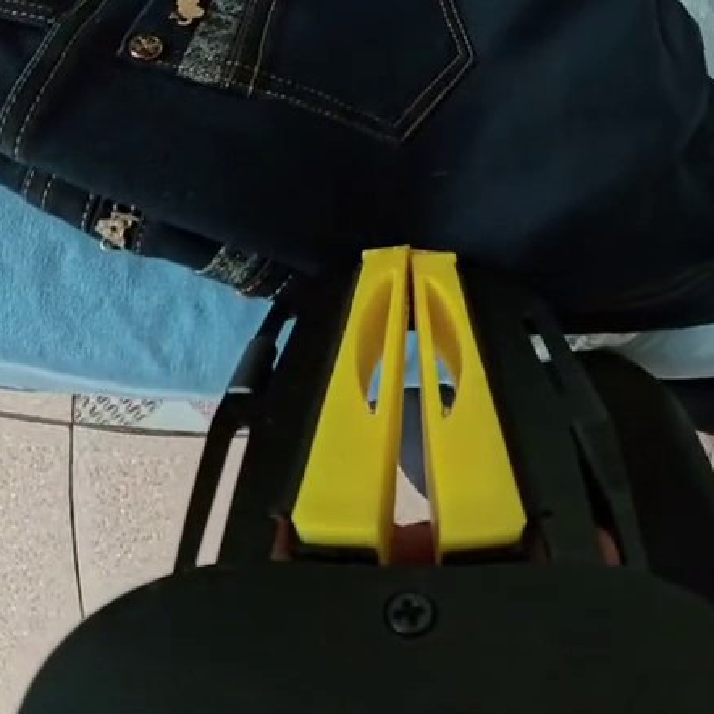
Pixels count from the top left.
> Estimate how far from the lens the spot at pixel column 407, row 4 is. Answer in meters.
0.226
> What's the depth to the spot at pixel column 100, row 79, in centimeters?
17.3
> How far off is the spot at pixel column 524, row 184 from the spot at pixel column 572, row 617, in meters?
0.270
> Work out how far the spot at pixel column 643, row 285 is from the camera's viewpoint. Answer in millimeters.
326
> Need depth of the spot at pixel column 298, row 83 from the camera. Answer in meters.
0.205
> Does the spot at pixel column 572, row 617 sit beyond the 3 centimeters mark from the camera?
yes
